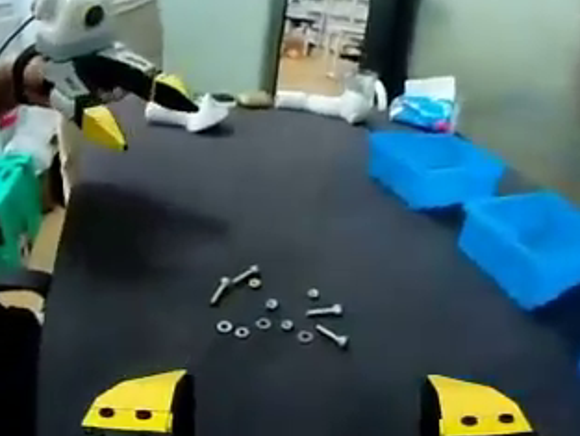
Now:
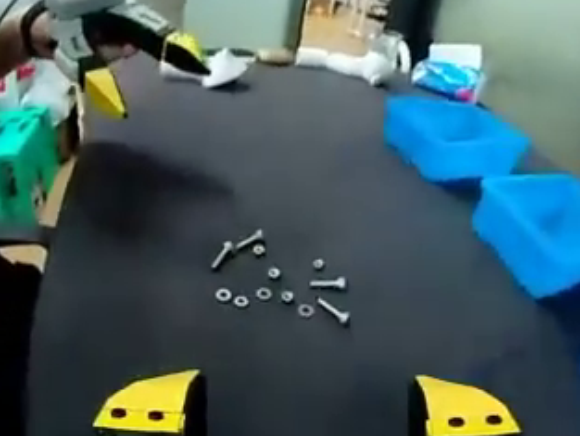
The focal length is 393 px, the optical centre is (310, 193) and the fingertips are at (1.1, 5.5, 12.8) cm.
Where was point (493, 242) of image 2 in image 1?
[480, 261]
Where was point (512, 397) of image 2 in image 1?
[520, 398]
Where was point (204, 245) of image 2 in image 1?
[202, 281]
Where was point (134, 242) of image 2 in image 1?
[133, 279]
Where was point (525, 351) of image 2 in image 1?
[520, 359]
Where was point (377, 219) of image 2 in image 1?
[366, 249]
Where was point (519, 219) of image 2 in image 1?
[504, 237]
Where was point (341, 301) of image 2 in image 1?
[339, 326]
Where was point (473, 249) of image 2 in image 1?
[461, 270]
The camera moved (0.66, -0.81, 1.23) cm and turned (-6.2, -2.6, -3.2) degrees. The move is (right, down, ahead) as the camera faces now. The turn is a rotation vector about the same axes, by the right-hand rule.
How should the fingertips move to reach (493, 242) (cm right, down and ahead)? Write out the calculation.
Same point in image 1: (480, 261)
Lens distortion: too large to triangulate
Depth ≈ 33.6 cm
Right of the camera ≈ 17.1 cm
Down from the camera ≈ 4.5 cm
From the fingertips = (right, down, depth) - fingertips = (17.1, 4.5, 33.6) - (1.1, 5.5, 12.8) = (16.0, -1.0, 20.8) cm
If I closed now, would that point be between the fingertips? no
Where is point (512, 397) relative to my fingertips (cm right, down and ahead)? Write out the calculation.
Same point in image 1: (520, 398)
Lens distortion: too large to triangulate
Depth ≈ 20.7 cm
Right of the camera ≈ 13.2 cm
Down from the camera ≈ 13.4 cm
From the fingertips = (right, down, depth) - fingertips = (13.2, 13.4, 20.7) - (1.1, 5.5, 12.8) = (12.1, 7.9, 7.9) cm
If I closed now, would that point be between the fingertips? no
